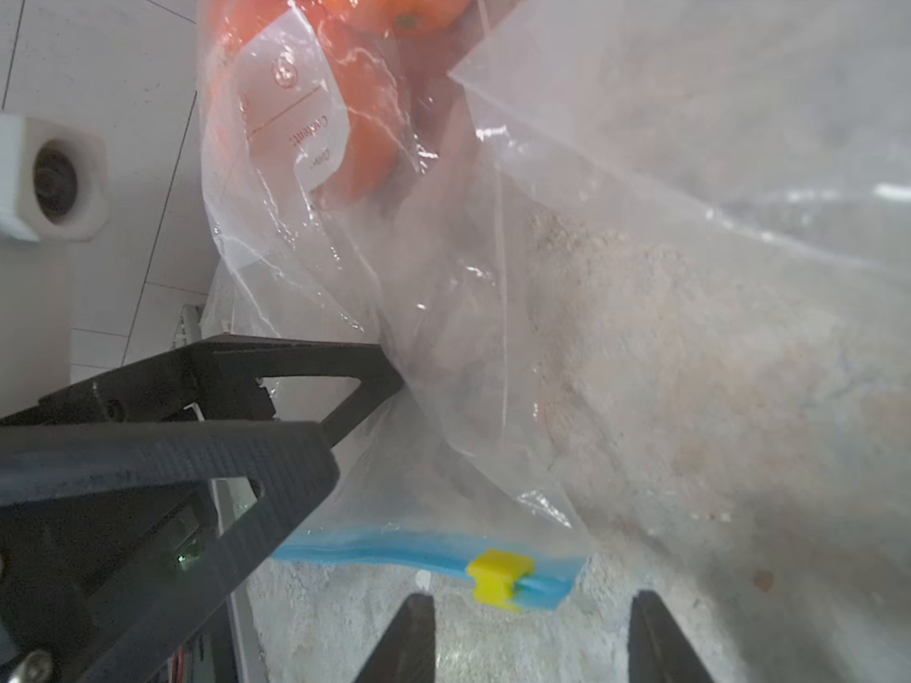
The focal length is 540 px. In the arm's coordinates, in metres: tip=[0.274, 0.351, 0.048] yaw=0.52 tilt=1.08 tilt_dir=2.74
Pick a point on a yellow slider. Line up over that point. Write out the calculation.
Yellow slider: pixel (498, 579)
Where the gripper would land: (667, 582)
Gap right in the picture ≈ -0.029 m
Gap up in the picture ≈ -0.001 m
Picture right, in the arm's axes = (cos(yaw), sin(yaw)) = (cos(0.52), sin(0.52)) = (0.868, 0.497)
Picture up, in the arm's axes = (-sin(yaw), cos(yaw)) = (-0.497, 0.868)
Move = gap right × picture right + gap up × picture up = -0.029 × (0.868, 0.497) + (-0.001) × (-0.497, 0.868) = (-0.025, -0.015) m
Target = tip + move = (0.274, 0.351) + (-0.025, -0.015) = (0.249, 0.336) m
Distance to move = √((-0.025)² + (-0.015)²) = 0.029 m
Already lined up (within 0.02 m)? 0.029 ≥ 0.02, so no
